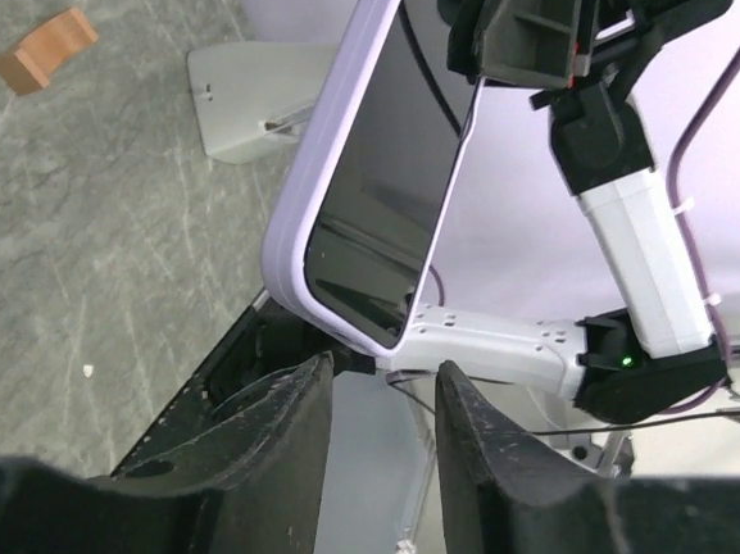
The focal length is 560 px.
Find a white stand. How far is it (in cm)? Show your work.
Location: (248, 101)
Edge pixels: (259, 41), (277, 150)
Span in the image = √((277 − 259)² + (150 − 41)²) = 110 px
True span ≈ 10.5 cm
Depth = focal length × true span ÷ span in the image = 560 × 10.5 ÷ 110 = 53.5 cm
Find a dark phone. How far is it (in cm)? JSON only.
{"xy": [382, 196], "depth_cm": 15.3}
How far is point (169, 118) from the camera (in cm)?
51.7
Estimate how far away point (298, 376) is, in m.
0.125
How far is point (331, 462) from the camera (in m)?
0.730
